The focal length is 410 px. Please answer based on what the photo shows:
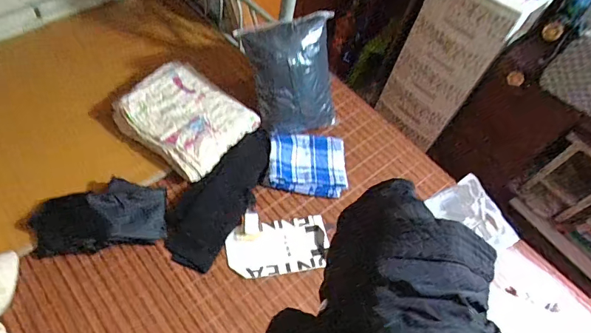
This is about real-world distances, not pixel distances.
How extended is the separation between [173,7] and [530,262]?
1588mm

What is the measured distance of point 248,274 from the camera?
1.200 metres

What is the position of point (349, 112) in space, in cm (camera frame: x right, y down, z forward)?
(19.6, -20.1, 156.8)

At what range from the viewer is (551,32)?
4.484 feet

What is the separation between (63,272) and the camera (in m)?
1.106

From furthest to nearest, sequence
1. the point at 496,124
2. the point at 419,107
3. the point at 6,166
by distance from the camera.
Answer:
1. the point at 419,107
2. the point at 496,124
3. the point at 6,166

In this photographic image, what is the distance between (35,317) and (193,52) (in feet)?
3.685

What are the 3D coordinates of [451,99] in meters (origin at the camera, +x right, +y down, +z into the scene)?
(0.617, -0.267, 1.737)

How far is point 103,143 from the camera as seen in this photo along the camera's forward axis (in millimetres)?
1349

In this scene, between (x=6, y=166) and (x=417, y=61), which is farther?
(x=417, y=61)

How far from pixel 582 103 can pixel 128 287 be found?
144.0cm

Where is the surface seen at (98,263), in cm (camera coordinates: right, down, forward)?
(-57.1, 28.0, 114.4)

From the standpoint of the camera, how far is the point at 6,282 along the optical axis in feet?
3.408

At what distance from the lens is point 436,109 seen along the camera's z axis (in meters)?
1.794

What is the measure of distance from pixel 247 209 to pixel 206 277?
24.4 centimetres

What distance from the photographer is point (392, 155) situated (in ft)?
4.922

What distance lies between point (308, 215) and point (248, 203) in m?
0.195

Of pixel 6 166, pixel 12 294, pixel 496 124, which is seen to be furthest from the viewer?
pixel 496 124

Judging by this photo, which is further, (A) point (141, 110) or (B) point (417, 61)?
(B) point (417, 61)

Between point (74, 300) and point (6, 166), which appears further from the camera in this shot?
point (6, 166)

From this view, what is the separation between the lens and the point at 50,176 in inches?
49.33

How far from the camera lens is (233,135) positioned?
4.525 feet

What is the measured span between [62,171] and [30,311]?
1.458 ft
